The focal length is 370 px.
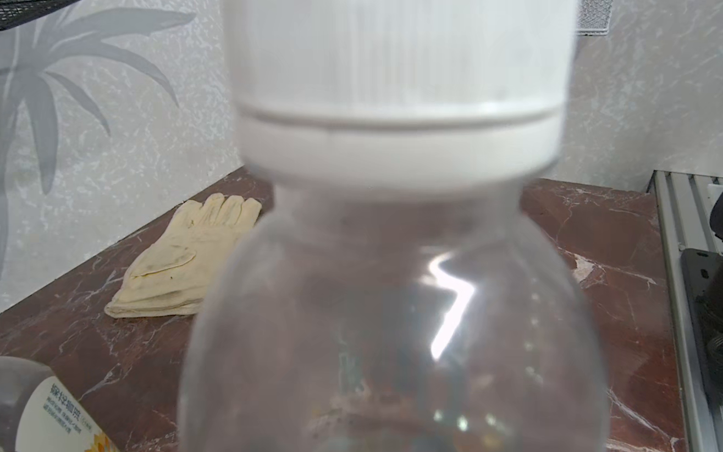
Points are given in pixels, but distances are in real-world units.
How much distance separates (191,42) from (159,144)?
180mm

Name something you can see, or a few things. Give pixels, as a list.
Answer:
- round bottle (397, 56)

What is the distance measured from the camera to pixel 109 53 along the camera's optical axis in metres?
0.58

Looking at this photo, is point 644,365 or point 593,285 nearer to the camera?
point 644,365

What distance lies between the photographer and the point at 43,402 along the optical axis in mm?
214

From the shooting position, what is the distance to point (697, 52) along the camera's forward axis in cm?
50.0

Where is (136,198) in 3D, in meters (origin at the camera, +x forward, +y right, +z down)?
(0.632, -0.367, -0.039)

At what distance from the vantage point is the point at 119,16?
1.915 feet

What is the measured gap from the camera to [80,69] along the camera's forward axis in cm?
54.9

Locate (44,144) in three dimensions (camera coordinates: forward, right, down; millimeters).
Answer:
(523, -419, -99)

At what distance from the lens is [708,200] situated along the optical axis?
0.51 metres

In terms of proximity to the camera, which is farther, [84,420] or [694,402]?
[694,402]

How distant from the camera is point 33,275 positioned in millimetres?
524

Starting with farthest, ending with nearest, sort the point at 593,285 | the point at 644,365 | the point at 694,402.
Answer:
1. the point at 593,285
2. the point at 644,365
3. the point at 694,402

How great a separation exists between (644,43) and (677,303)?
362 mm

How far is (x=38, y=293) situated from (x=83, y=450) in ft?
1.17

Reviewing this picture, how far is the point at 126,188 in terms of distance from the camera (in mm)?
618

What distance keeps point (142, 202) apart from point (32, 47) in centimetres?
22.7
